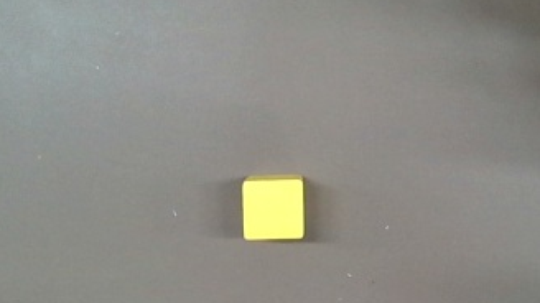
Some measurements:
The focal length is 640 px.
What distance separates the block at (274, 200) from the camera?
A: 83.6 centimetres B: 52.5 centimetres
Answer: B: 52.5 centimetres
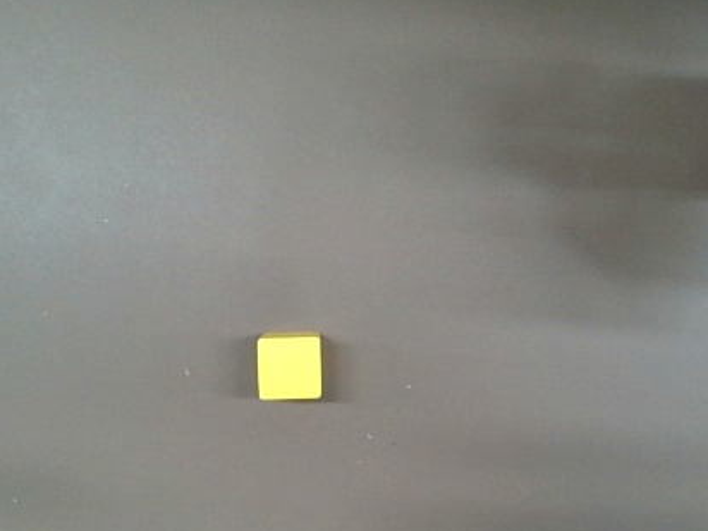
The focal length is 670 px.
What distance separates the block at (287, 358) from the camera?
A: 207.5 centimetres B: 52.5 centimetres C: 131.2 centimetres D: 83.0 centimetres
Answer: B: 52.5 centimetres
